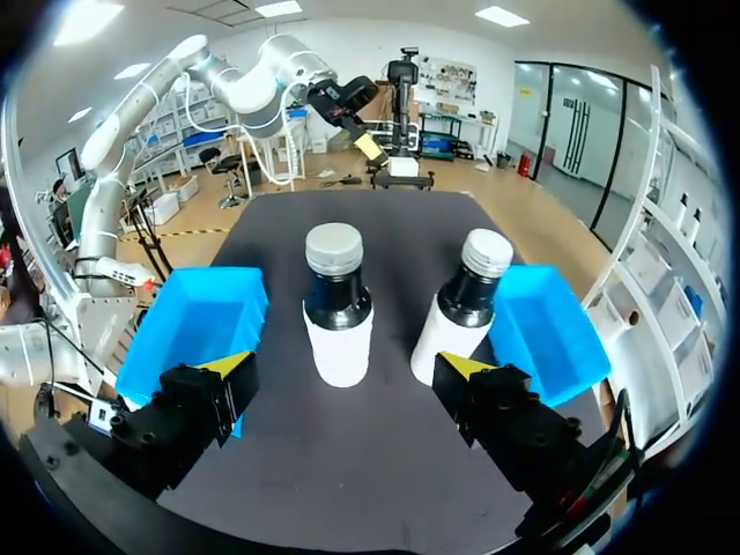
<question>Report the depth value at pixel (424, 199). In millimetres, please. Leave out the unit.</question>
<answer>662</answer>
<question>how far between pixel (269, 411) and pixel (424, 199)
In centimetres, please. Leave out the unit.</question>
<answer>63.4</answer>
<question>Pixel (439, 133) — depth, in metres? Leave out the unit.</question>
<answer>3.421</answer>
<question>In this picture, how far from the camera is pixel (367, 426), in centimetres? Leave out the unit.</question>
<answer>23.8</answer>
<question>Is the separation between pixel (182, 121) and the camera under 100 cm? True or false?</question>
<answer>false</answer>
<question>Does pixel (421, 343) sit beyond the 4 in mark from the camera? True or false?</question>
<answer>true</answer>
